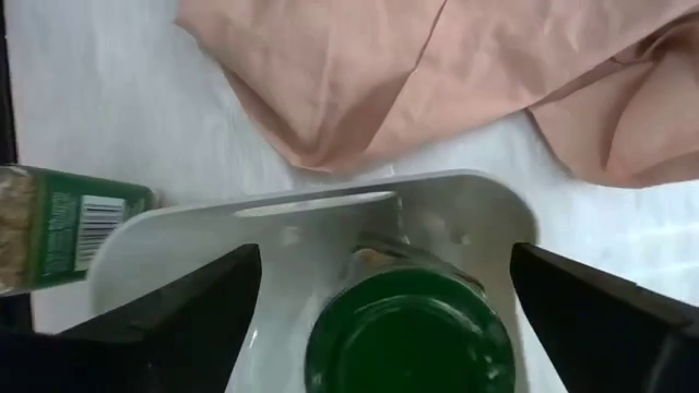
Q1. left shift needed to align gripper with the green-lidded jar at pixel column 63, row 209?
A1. Yes.

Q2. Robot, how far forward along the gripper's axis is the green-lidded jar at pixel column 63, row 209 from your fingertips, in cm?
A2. About 2 centimeters.

